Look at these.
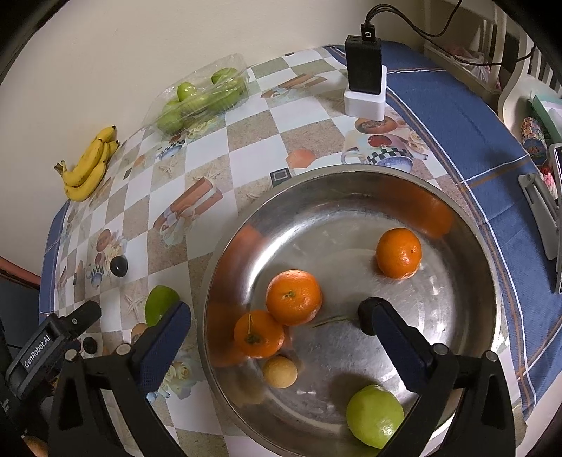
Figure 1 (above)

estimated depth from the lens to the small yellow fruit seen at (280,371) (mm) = 133
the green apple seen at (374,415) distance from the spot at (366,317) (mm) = 71
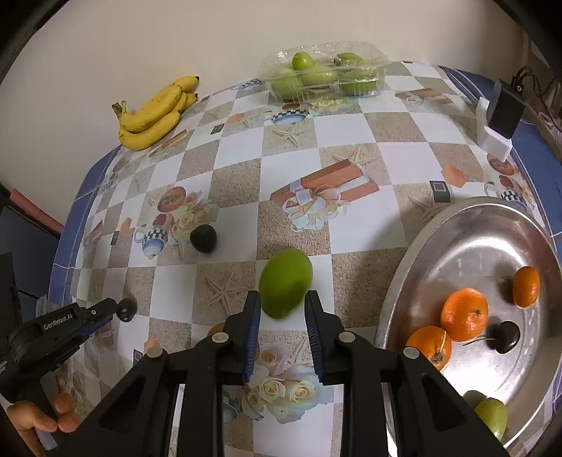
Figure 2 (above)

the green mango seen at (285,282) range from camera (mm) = 139
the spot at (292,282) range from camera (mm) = 140
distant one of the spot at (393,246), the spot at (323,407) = spot at (393,246)
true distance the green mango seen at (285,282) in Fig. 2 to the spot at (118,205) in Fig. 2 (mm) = 358
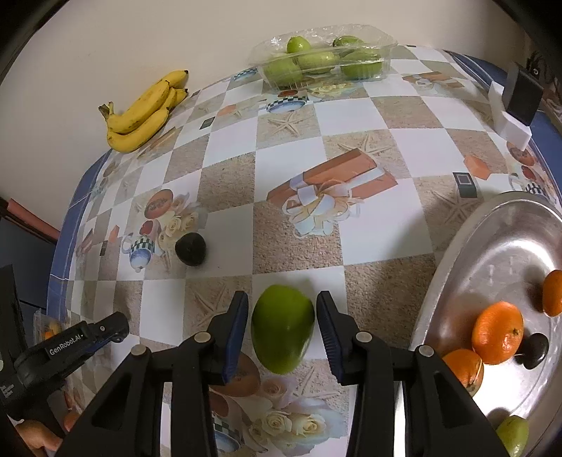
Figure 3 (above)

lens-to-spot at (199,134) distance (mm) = 253
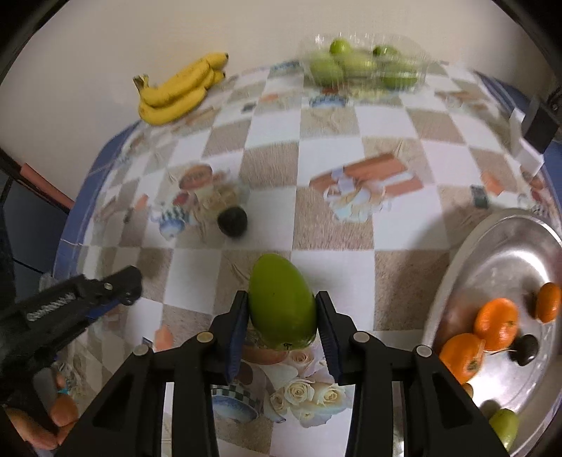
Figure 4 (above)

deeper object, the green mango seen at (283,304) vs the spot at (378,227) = spot at (378,227)
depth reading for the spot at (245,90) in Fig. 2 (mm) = 332
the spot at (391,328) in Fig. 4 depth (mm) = 131
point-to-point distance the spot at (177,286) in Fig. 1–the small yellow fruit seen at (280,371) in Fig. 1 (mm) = 136
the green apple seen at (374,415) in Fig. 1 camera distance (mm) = 94
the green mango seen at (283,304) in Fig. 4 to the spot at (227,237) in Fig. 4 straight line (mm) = 117
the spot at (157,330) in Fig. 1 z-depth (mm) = 74
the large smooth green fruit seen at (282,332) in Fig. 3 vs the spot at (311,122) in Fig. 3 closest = large smooth green fruit seen at (282,332) in Fig. 3
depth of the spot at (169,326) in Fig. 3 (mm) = 166
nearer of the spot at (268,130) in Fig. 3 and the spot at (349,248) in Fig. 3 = spot at (349,248) in Fig. 3
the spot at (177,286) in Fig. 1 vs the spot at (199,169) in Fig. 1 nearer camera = spot at (177,286) in Fig. 1
